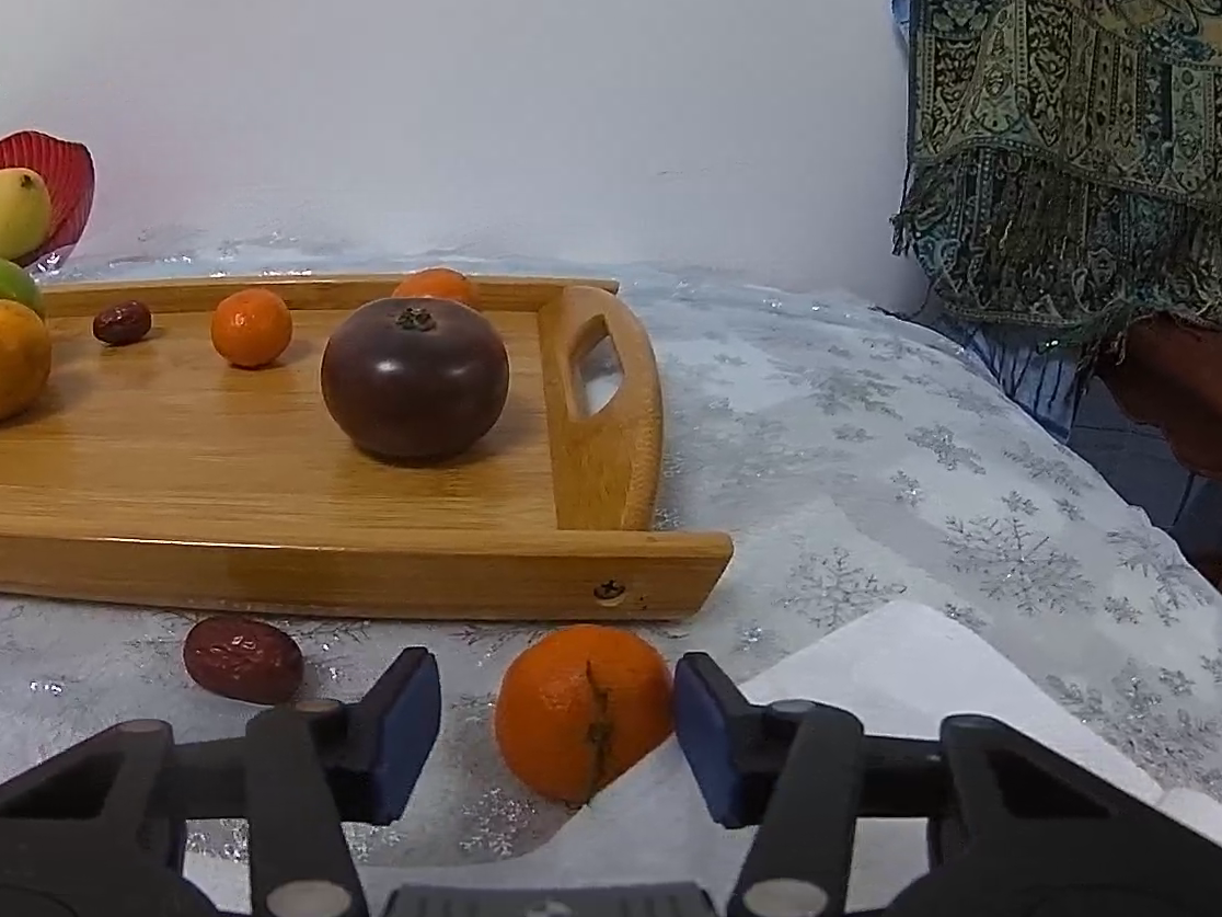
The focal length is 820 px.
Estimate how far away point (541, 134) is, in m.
0.675
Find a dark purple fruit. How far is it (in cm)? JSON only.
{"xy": [417, 373], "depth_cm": 25.8}
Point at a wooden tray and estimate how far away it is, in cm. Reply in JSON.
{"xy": [168, 477], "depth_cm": 25.9}
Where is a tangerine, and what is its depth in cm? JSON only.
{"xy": [253, 323], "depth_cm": 33.2}
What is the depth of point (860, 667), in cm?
20.2
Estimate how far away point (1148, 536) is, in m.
0.296
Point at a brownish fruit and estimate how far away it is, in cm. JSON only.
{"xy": [246, 660], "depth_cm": 18.1}
